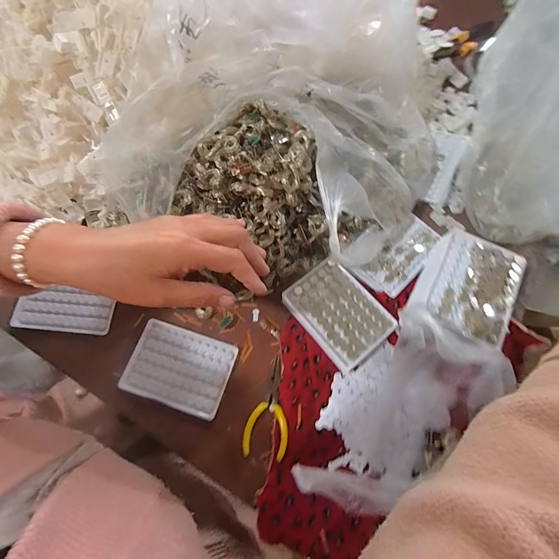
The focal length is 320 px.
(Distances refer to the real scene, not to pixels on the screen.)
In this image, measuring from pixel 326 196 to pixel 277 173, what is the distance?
0.089 meters

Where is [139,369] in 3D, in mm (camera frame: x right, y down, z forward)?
(-186, 119, 423)

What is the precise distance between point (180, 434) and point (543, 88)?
630mm

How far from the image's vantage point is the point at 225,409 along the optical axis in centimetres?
41.2

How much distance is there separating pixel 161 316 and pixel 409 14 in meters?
0.535

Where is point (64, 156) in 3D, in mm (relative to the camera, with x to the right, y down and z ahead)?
(-301, -172, 449)

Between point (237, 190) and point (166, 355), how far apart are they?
0.783 ft

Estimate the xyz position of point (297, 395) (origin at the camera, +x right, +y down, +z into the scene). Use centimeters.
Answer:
(2.3, 14.9, 41.1)

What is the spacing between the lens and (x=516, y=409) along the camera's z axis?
0.669 feet

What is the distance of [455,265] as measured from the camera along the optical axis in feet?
1.303

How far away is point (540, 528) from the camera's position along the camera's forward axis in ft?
0.473

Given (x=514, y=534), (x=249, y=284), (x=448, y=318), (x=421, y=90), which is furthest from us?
(x=421, y=90)

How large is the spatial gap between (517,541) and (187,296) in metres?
0.241

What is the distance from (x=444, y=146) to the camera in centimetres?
52.1

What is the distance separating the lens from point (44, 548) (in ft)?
0.630

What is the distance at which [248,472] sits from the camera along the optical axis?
0.387 m

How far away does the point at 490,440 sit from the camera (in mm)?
203

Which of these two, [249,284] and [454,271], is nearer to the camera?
[249,284]

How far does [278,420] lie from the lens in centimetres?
40.5

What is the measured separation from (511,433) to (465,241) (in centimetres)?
27.7

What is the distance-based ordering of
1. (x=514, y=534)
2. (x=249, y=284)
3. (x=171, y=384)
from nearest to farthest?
(x=514, y=534), (x=249, y=284), (x=171, y=384)

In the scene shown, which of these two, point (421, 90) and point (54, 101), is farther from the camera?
point (421, 90)
